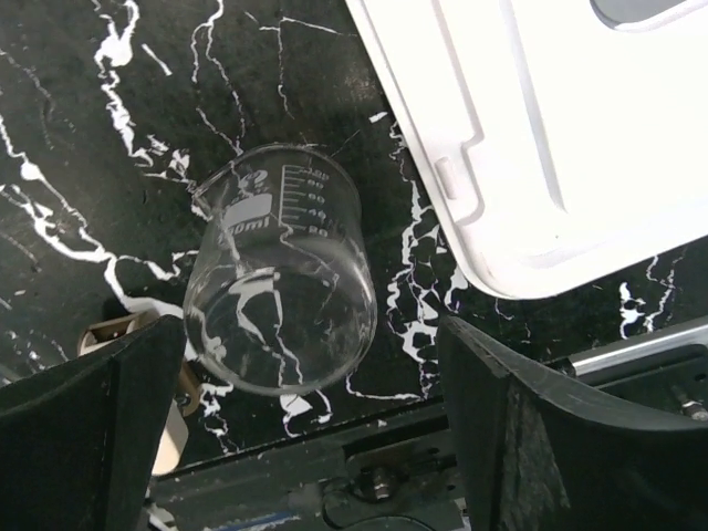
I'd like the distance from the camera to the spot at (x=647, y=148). 16.8 centimeters.
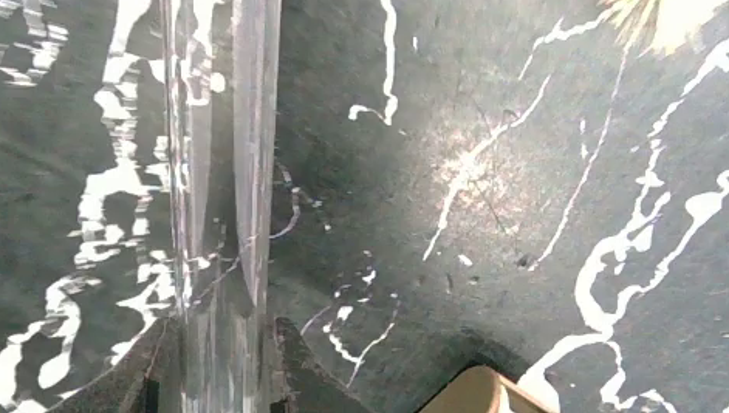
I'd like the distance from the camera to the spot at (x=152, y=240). 16.9 centimeters.
